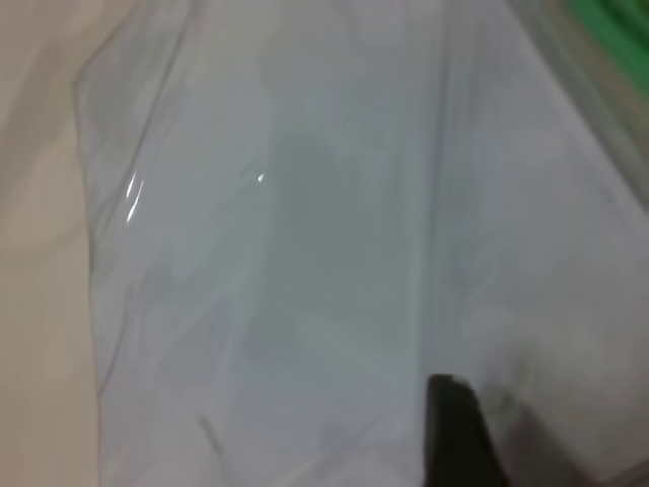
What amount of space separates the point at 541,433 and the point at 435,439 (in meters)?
0.057

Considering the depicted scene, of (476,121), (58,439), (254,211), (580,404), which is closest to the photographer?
(580,404)

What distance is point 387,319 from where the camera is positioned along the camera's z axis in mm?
175

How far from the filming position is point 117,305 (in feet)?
0.912

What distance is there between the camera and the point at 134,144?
0.993 feet

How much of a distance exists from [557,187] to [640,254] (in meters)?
0.026

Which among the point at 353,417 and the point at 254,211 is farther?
the point at 254,211

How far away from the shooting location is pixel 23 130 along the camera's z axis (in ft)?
1.320

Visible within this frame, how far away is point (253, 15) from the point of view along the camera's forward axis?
26.2 cm

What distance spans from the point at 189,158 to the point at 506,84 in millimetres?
144

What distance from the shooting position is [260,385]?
0.661ft

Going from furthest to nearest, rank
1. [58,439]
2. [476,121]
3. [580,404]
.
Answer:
[58,439] → [476,121] → [580,404]

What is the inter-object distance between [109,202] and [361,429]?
192 millimetres

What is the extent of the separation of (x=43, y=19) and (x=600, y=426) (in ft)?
1.385

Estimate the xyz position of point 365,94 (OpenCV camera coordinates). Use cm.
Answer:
(1.5, -5.0, 20.2)

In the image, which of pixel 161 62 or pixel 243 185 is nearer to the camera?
pixel 243 185

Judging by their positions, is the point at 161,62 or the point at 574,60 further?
the point at 161,62

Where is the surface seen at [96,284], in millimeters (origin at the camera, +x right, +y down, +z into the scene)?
(-106, 17, 295)

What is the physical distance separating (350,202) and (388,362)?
5.3 cm

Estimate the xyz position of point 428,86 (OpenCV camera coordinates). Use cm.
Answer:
(3.3, -4.9, 18.6)

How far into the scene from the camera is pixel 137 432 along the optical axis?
0.244 m

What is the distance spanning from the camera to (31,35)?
42.6 centimetres

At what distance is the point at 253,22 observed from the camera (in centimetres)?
26.0
